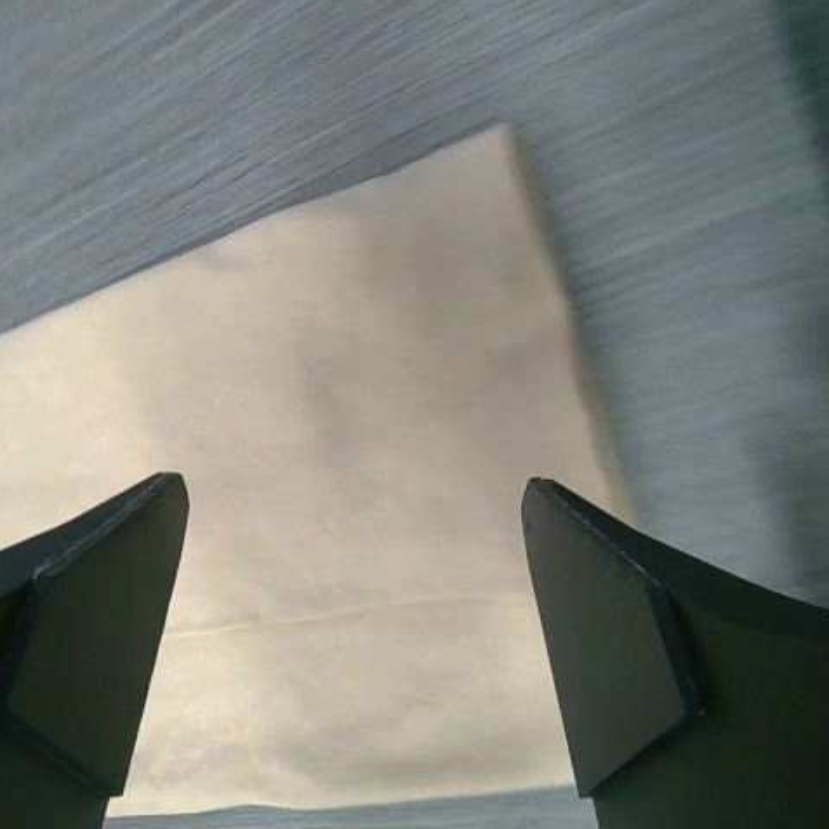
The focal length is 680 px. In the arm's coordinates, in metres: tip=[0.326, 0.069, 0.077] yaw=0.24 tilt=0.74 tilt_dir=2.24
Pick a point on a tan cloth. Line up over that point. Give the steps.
Tan cloth: pixel (353, 372)
Going straight down, the gripper lands at: (427, 428)
Offset right in the picture: about -0.024 m
Offset up in the picture: about 0.016 m
Picture right, in the arm's axes = (cos(yaw), sin(yaw)) = (cos(0.24), sin(0.24)) = (0.971, 0.238)
Picture up, in the arm's axes = (-sin(yaw), cos(yaw)) = (-0.238, 0.971)
Move = offset right * picture right + offset up * picture up = -0.024 * (0.971, 0.238) + 0.016 * (-0.238, 0.971) = (-0.027, 0.010) m
Goal = tip + move = (0.326, 0.069) + (-0.027, 0.010) = (0.299, 0.079) m
Distance to move = sqrt((-0.027)^2 + 0.010^2) = 0.029 m
Lined up already (within 0.02 m)? 0.029 >= 0.02, so no
